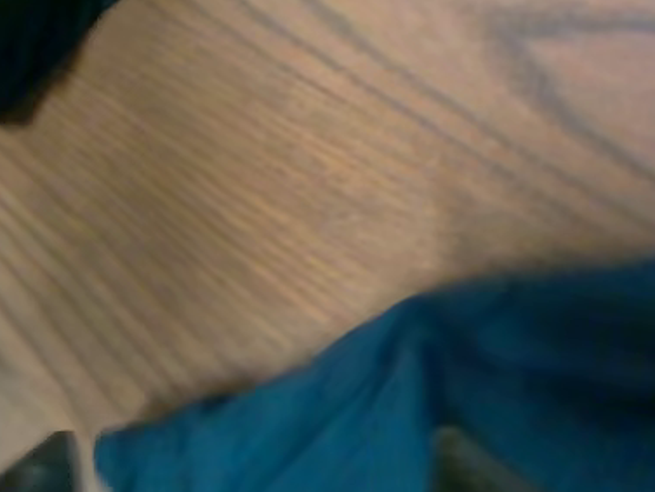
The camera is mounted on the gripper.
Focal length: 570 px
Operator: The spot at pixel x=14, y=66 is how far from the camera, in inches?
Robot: 10.3 inches
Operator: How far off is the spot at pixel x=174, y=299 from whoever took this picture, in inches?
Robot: 9.5 inches
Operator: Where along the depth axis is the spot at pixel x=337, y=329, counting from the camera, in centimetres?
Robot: 22.5 centimetres
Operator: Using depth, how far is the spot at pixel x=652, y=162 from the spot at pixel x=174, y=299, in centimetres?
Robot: 19.2 centimetres
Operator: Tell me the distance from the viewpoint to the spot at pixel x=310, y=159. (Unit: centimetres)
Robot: 24.8 centimetres
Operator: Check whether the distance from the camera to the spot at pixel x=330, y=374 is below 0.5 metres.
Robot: yes
